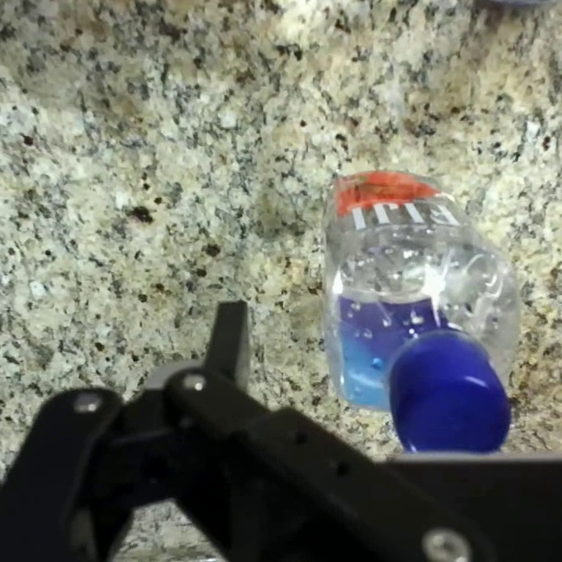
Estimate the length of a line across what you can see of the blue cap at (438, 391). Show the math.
True size ~ 3.0 cm
Endpoints: (389, 391), (504, 391)
Size in the image = 504 - 389 = 115 px
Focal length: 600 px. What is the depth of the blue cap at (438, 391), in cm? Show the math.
Distance = focal length * true size / size in the image = 600 * 3.0 / 115 = 15.7 cm
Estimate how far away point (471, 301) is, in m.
0.187
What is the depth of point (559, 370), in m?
0.349
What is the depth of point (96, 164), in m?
0.315
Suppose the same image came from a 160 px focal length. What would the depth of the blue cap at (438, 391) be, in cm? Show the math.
Distance = focal length * true size / size in the image = 160 * 3.0 / 115 = 4.2 cm
